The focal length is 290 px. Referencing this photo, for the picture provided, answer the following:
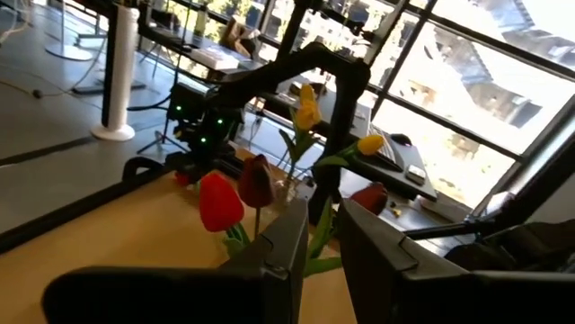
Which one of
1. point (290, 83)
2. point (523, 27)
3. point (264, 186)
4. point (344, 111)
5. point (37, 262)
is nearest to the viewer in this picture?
point (264, 186)

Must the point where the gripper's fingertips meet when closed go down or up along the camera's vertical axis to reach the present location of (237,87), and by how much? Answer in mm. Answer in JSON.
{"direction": "up", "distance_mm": 168}

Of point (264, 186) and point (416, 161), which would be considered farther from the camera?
point (416, 161)

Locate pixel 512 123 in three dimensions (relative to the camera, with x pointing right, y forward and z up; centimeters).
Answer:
(235.7, 304.9, 43.5)

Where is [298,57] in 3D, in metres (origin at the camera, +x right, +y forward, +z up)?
(0.016, 0.559, 0.207)

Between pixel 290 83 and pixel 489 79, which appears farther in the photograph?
pixel 489 79

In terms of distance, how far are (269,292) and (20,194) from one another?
202.1 centimetres

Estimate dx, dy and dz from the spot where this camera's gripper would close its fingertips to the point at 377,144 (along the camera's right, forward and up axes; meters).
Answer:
(0.143, 0.399, 0.055)

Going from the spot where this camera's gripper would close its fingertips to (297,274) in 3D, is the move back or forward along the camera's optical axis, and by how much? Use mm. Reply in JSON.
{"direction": "back", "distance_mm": 30}

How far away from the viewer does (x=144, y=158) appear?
0.669 meters

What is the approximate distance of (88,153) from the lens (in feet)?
6.349

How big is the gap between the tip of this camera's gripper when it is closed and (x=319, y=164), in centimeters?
58.3

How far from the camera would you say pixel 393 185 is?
1.116 metres

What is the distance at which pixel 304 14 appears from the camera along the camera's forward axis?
0.998m

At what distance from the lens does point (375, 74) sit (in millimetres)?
3315

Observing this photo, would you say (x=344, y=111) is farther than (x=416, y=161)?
No

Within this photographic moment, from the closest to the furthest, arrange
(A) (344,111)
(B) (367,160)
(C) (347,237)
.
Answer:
1. (C) (347,237)
2. (A) (344,111)
3. (B) (367,160)

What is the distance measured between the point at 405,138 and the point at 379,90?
6.523 ft

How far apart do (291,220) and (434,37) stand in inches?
139.28

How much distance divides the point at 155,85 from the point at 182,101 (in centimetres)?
305.2

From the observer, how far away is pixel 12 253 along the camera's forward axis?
42.2cm

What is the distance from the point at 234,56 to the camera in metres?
2.395

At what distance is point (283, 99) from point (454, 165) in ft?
9.693

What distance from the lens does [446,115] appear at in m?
3.212

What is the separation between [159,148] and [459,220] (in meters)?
3.237

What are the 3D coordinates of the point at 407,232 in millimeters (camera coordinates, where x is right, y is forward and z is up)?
(285, 704, -164)

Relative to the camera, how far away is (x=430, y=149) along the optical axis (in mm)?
3366
